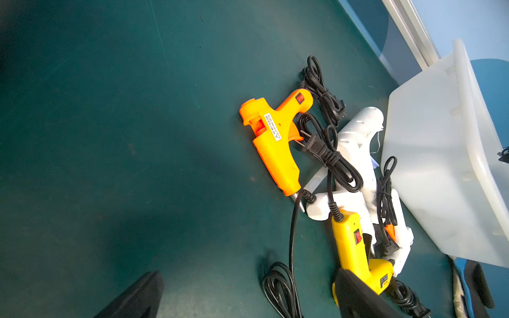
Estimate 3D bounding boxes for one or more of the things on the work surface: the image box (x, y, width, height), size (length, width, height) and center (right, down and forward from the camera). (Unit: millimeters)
orange glue gun: [240, 89, 73, 107]; [95, 90, 23]; [37, -17, 197] mm

